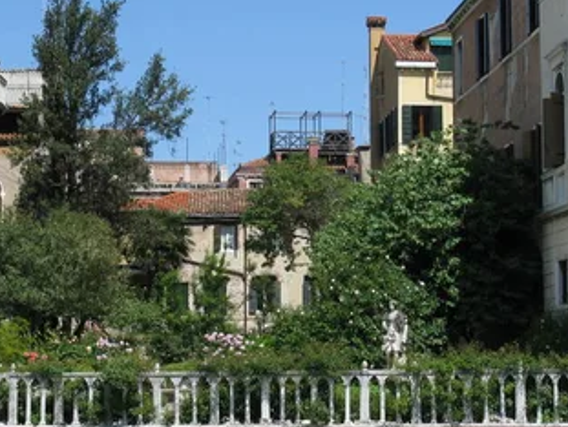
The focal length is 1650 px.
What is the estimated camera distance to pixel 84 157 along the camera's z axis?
4295 centimetres

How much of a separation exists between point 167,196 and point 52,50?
14.9 m

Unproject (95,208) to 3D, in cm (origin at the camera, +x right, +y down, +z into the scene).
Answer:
(-494, -12, 4347)

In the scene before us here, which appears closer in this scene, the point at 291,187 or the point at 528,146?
the point at 528,146

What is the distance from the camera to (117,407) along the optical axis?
22.5 meters

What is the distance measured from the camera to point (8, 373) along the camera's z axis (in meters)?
22.6

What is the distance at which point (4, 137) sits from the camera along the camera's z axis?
46.2 meters

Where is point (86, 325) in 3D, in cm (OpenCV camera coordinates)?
(-470, 267, 3960)

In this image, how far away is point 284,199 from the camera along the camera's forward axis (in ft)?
167

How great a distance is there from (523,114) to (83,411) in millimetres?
11613

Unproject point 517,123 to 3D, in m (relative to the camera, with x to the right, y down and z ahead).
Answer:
(4.41, -1.70, 31.01)

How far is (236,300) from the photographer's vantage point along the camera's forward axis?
2069 inches

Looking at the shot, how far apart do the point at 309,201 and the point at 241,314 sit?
188 inches

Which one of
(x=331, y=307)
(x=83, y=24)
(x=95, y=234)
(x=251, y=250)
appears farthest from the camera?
(x=251, y=250)

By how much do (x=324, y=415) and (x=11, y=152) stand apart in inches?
901

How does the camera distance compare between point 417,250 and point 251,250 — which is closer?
point 417,250

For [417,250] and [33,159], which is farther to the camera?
[33,159]

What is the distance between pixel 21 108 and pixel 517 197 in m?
19.9

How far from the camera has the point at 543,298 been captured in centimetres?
2798

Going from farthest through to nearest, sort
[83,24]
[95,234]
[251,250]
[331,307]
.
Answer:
[251,250] → [83,24] → [95,234] → [331,307]

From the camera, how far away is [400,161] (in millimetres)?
29190

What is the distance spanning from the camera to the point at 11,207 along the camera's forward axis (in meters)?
41.8

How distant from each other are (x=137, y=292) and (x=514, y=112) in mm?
17480
